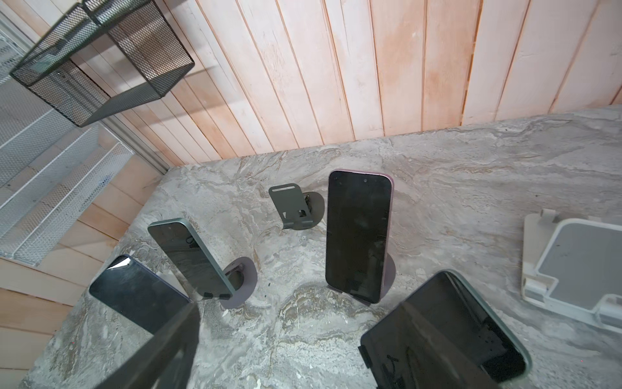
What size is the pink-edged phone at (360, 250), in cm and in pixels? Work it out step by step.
Actual span ≈ 14.9 cm
Opposite edges: (359, 301), (363, 172)
Span in pixels = √((363 - 359)² + (301 - 172)²) = 129 px
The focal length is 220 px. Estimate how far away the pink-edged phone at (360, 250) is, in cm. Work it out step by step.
Depth = focal length × actual span / span in pixels = 220 × 14.9 / 129 = 25.4 cm
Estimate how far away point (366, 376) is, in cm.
25.6
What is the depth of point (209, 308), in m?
0.393
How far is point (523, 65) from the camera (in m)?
0.330
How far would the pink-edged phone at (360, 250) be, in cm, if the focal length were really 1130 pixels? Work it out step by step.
Depth = focal length × actual span / span in pixels = 1130 × 14.9 / 129 = 130.5 cm
